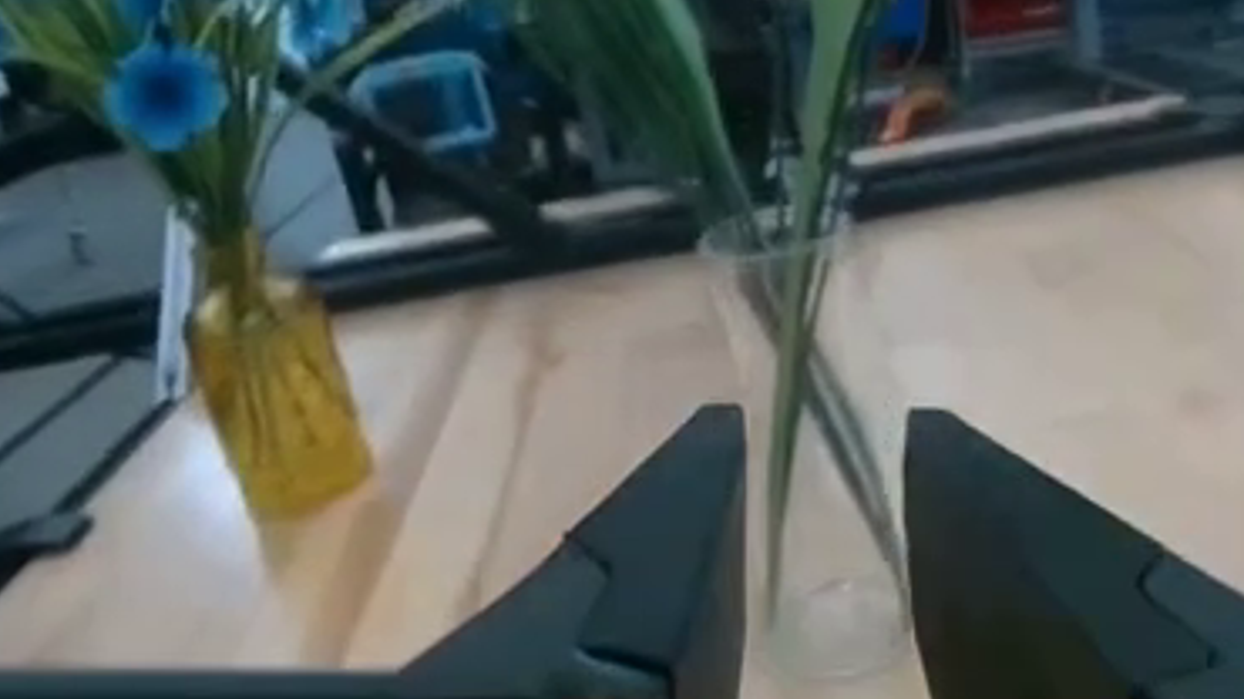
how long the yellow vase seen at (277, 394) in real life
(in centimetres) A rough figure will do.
11
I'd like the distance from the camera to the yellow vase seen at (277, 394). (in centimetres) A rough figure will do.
49
